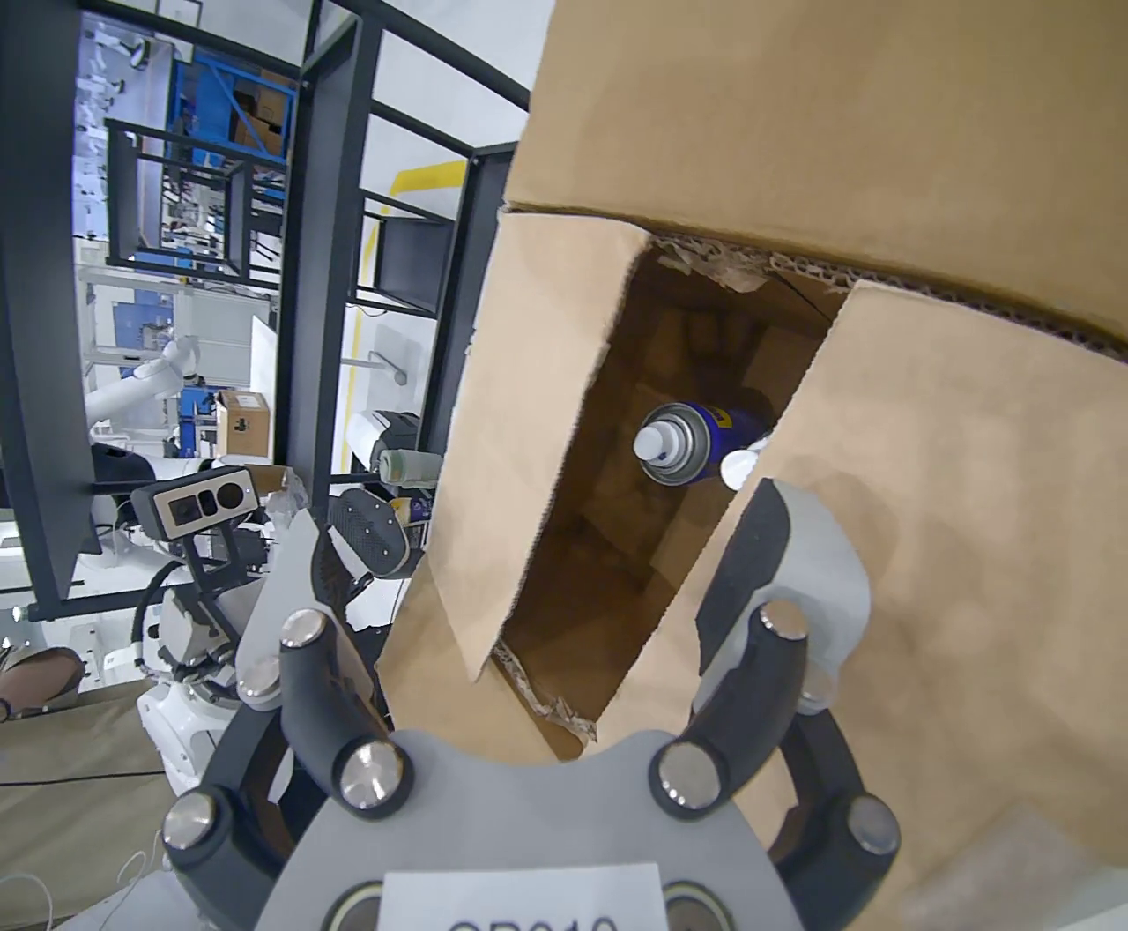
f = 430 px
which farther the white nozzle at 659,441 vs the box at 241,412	box
